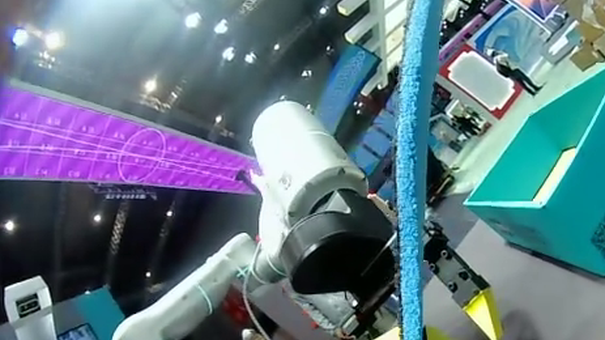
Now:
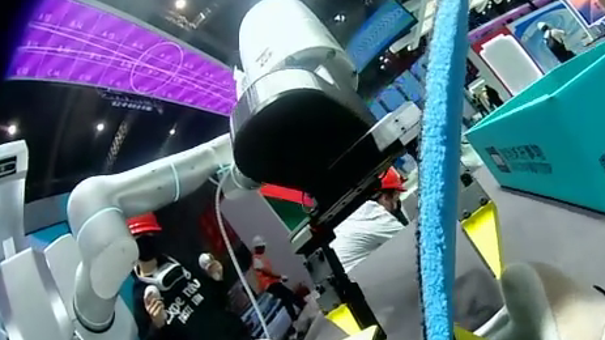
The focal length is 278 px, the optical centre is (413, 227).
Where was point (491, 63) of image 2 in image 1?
[462, 84]
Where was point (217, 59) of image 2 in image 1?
[199, 137]
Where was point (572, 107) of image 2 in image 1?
[562, 207]
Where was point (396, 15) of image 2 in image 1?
[359, 58]
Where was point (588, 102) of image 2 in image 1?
[575, 195]
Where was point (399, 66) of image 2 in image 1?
[374, 107]
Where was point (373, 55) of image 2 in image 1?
[347, 103]
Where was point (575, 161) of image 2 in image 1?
[570, 243]
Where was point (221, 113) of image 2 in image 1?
[214, 189]
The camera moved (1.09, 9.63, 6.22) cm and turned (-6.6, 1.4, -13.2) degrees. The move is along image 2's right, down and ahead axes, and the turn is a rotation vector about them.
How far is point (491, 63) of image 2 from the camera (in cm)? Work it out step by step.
Match in image 1: (462, 84)
Lens distortion: too large to triangulate
Depth by eye ≈ 649.9 cm
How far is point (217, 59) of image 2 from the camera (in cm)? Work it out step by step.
Match in image 1: (199, 137)
Lens distortion: too large to triangulate
Depth by eye ≈ 437.8 cm
